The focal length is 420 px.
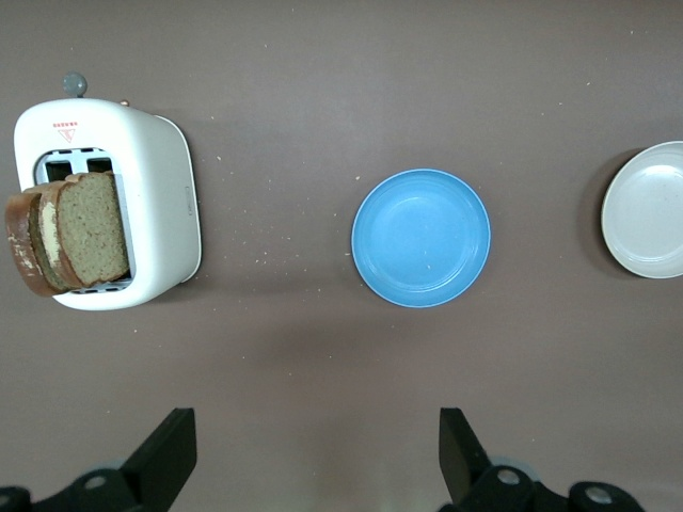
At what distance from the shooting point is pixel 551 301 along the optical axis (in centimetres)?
63.5

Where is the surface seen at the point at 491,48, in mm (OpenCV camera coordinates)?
(201, -292, 565)

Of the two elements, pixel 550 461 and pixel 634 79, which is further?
pixel 550 461

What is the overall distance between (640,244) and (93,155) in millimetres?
731

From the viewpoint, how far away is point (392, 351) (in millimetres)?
641

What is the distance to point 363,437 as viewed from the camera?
666 millimetres

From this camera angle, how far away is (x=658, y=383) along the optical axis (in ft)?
2.189

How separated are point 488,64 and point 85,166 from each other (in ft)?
1.700

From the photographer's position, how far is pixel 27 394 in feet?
2.068

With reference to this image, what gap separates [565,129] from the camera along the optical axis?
58.8cm

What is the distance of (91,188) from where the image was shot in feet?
1.312

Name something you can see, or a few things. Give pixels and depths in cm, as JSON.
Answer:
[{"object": "blue plate", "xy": [421, 237], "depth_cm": 60.3}, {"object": "beige plate", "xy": [649, 210], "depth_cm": 60.4}, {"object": "white toaster", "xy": [160, 202], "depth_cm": 45.8}]

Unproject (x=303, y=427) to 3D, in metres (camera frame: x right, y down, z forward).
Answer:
(-0.066, 0.266, 0.659)

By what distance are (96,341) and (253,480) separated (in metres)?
0.332

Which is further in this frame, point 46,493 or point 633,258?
point 46,493

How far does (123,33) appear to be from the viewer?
544 millimetres

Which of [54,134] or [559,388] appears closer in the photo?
[54,134]

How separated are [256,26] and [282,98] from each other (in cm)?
9.8
